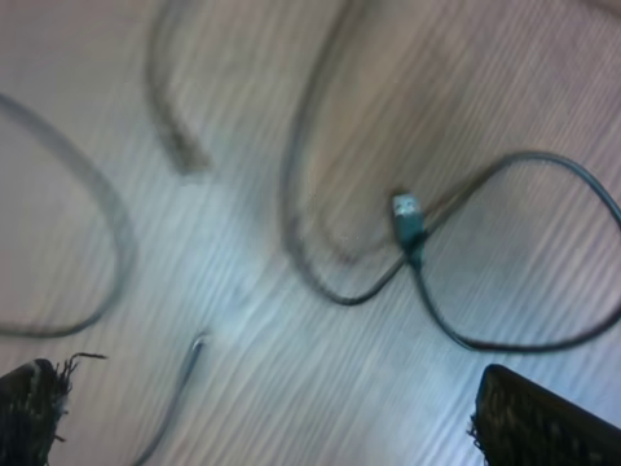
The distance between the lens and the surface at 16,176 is 269 millimetres.
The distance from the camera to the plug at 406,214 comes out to 281 millimetres.
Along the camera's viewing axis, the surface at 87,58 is 262 millimetres out.
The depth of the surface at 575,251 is 288 millimetres.
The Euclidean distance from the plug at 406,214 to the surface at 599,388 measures 179 millimetres.
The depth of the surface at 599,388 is 301 millimetres.
